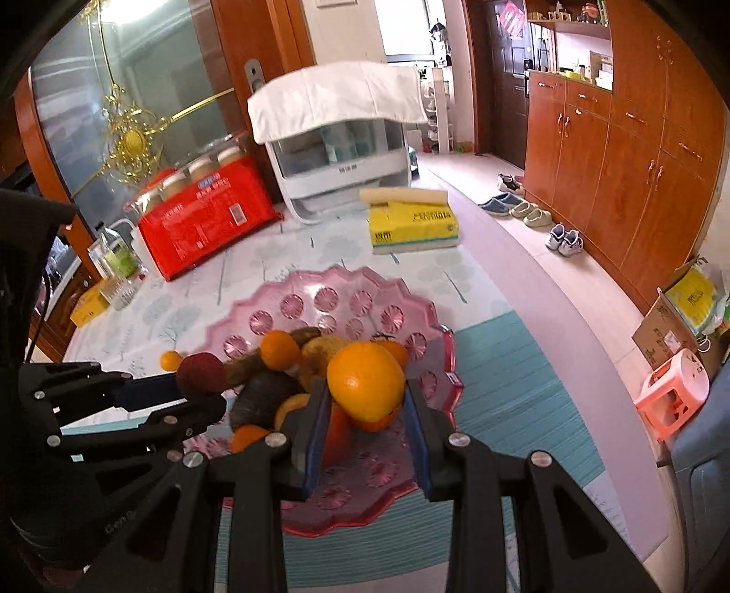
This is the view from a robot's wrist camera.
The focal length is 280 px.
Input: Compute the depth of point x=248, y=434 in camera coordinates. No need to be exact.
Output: The camera is 21 centimetres from point x=248, y=434.
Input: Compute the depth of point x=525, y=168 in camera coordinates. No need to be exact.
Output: The camera is 165 centimetres from point x=525, y=168.
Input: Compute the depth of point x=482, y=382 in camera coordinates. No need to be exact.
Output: The camera is 27 centimetres from point x=482, y=382.
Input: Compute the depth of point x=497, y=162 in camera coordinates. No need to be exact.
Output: The camera is 240 centimetres from point x=497, y=162.
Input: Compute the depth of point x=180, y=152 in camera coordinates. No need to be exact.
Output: The camera is 49 centimetres from point x=180, y=152.
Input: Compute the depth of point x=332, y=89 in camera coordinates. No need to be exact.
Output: The camera is 34 centimetres from point x=332, y=89.
